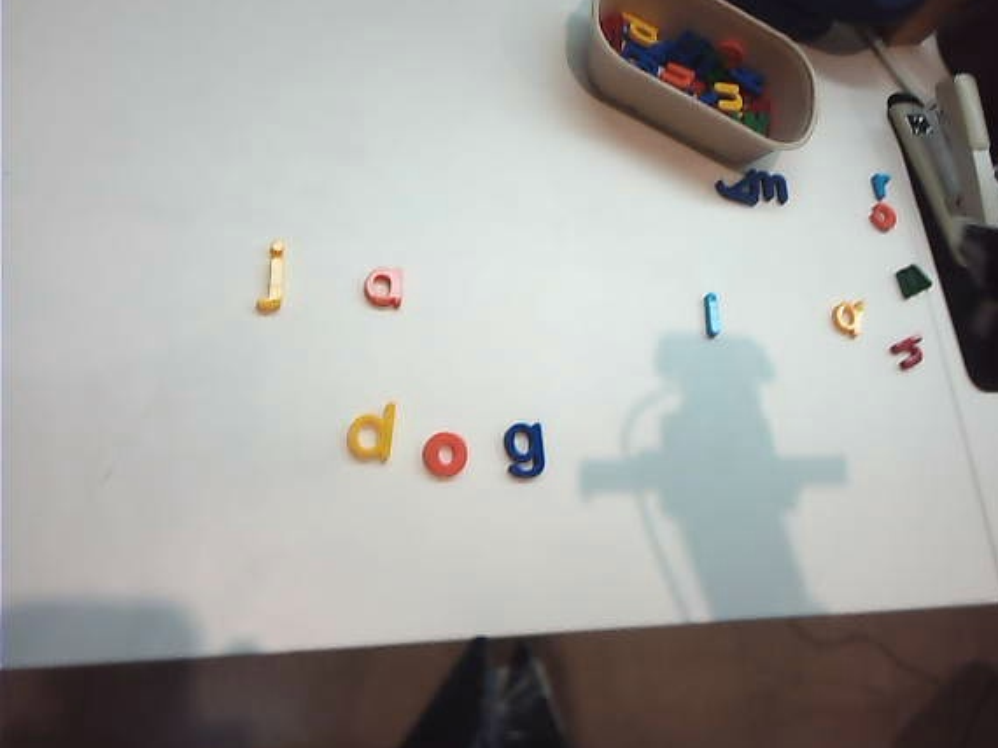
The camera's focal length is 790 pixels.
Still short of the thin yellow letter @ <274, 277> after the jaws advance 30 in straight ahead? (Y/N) N
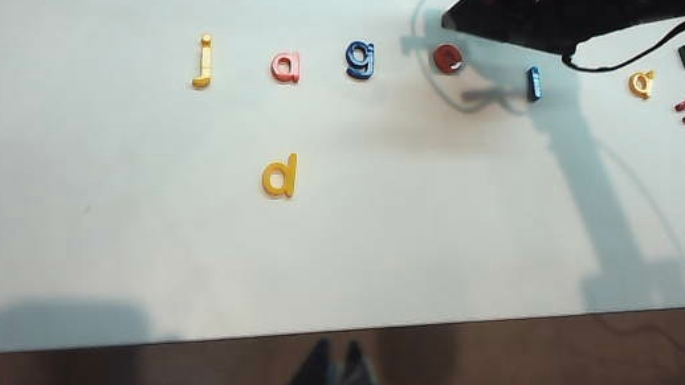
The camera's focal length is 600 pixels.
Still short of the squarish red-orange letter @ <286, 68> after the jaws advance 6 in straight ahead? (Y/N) Y
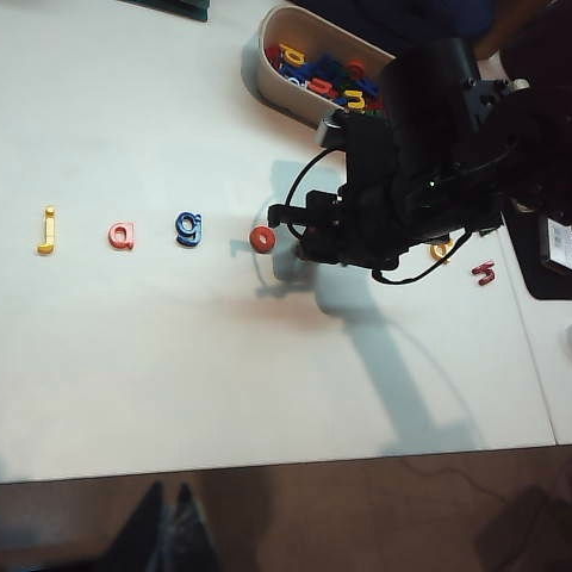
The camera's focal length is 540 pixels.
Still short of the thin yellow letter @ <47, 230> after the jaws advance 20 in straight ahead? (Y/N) N
